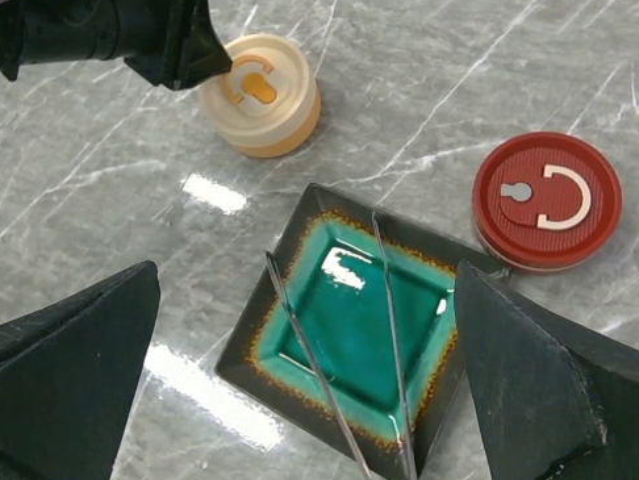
Query: Of the surface at <525, 334> and the surface at <626, 78>, which one is farther from the camera?
Result: The surface at <626, 78>.
Query: Determine whether the surface at <293, 92> is located at a distance greater than 38 centimeters from the camera. Answer yes or no.
Result: Yes.
Query: From where this photo was taken, how far away is the surface at <591, 166> (cm)? Roughly is fine.
Result: About 42 centimeters.
Query: Note to self: check how much farther the surface at <602, 8> is from the camera than the surface at <496, 207>. Use cm. Roughly is fine.
Result: About 8 centimeters.
Query: How far off is the surface at <477, 19> from whoever took this picture (cm)? Roughly is fine.
Result: About 54 centimeters.
Query: How far is the surface at <602, 8> located from the surface at <591, 166> (cm)? Roughly is fine.
Result: About 21 centimeters.
